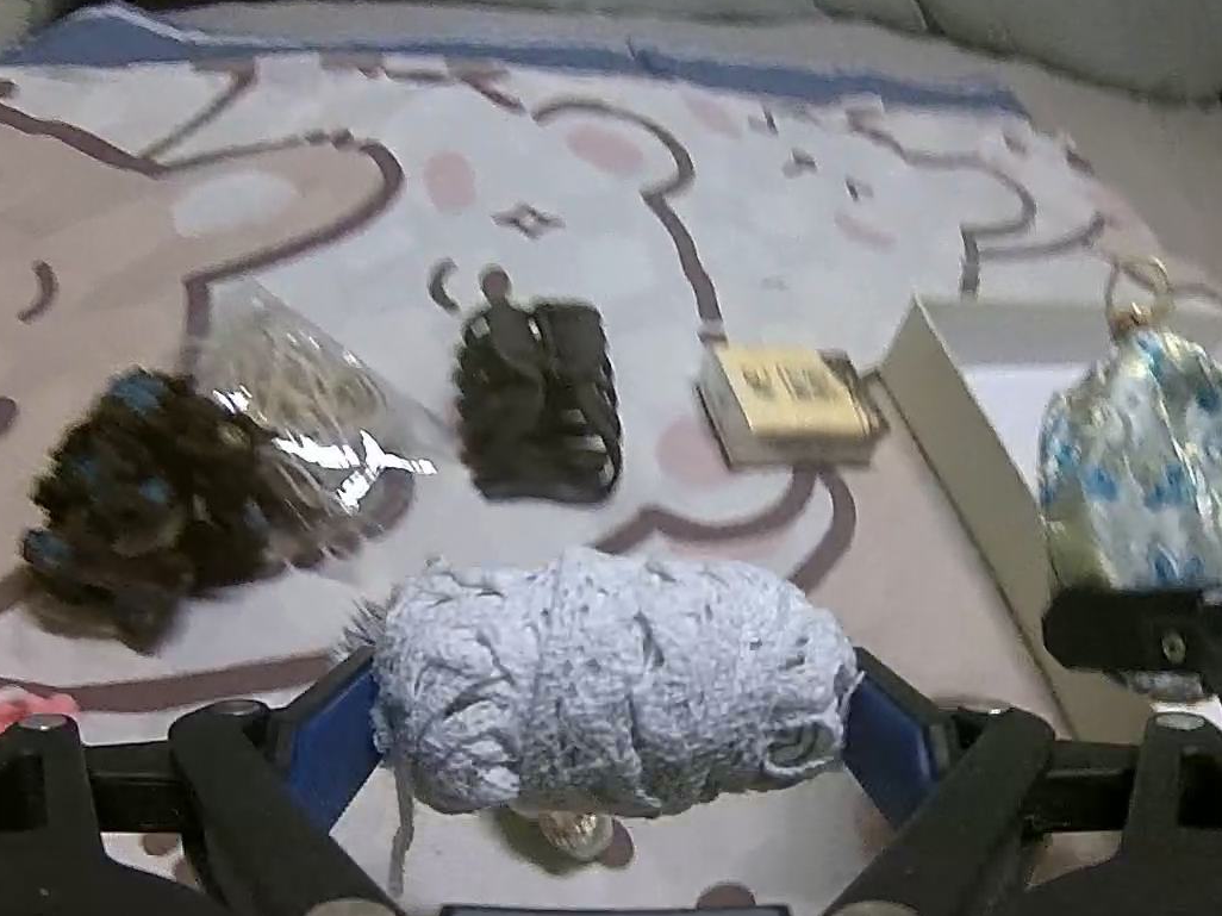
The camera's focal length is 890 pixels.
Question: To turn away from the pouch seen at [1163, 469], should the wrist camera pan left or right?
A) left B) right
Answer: A

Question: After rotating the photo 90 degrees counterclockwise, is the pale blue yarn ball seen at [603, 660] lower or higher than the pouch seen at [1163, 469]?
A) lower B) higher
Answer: A

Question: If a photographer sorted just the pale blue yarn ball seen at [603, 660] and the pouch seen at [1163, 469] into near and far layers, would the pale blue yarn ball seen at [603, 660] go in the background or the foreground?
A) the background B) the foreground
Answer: B

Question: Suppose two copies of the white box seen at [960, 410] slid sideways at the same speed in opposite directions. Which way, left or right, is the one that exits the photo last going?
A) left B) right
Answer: A

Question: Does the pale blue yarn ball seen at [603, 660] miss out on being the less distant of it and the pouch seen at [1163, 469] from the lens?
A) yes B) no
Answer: B

